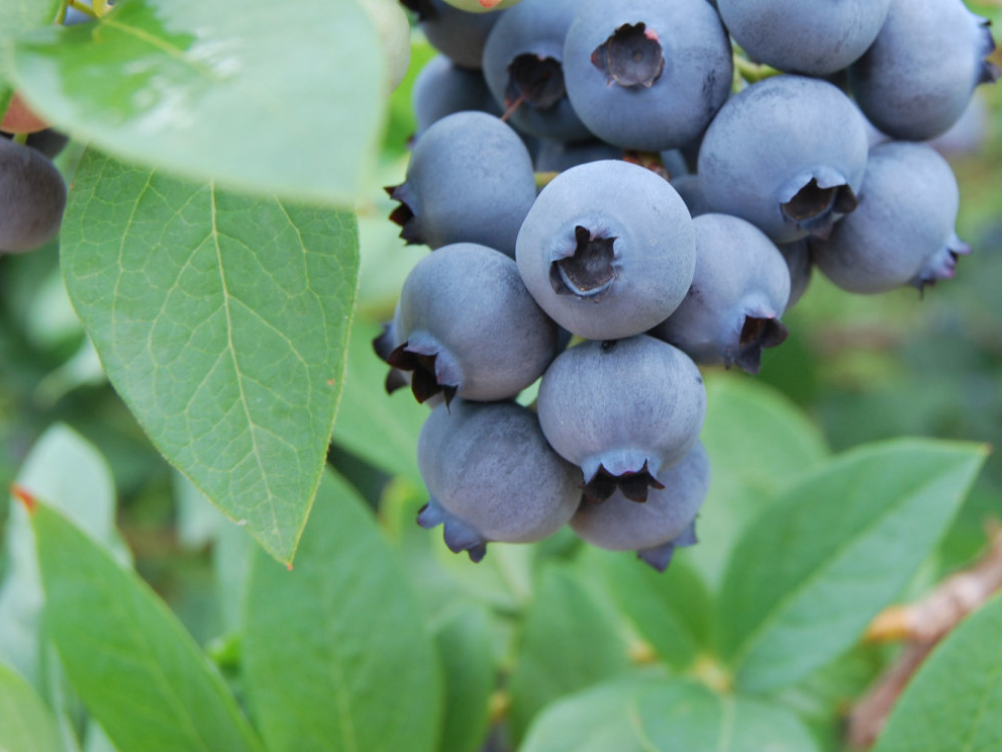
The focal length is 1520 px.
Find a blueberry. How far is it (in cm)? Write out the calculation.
Location: (607, 250)
Edges: (568, 329), (647, 170)
Size in the image = sqrt((647 - 568)**2 + (329 - 170)**2) = 178 px
True size ~ 1.5 cm
Distance from the camera = focal length * true size / size in the image = 1520 * 1.5 / 178 = 12.8 cm
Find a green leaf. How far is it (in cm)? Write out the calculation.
Location: (218, 332)
Edges: (92, 153), (306, 519)
Size in the image = sqrt((306 - 92)**2 + (519 - 153)**2) = 424 px
True size ~ 3.6 cm
Distance from the camera = focal length * true size / size in the image = 1520 * 3.6 / 424 = 12.9 cm
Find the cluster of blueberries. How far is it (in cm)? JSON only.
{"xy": [660, 202], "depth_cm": 12.9}
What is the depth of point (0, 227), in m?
0.146
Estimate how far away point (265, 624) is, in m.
0.188
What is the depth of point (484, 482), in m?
0.136
